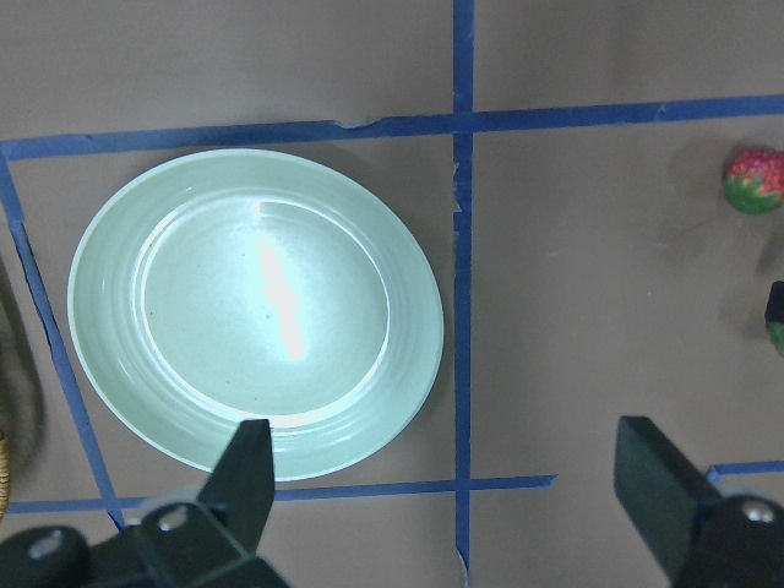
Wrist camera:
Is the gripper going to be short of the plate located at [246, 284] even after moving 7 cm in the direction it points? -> yes
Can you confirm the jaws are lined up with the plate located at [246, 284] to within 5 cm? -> no
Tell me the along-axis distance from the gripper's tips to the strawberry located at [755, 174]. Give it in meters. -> about 0.138 m
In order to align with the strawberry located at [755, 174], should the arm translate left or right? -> right
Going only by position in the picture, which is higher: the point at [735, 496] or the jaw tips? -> the jaw tips
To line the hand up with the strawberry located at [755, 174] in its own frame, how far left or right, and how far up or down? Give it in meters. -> 0.157 m to the right, 0.070 m up
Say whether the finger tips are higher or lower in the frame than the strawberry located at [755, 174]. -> lower
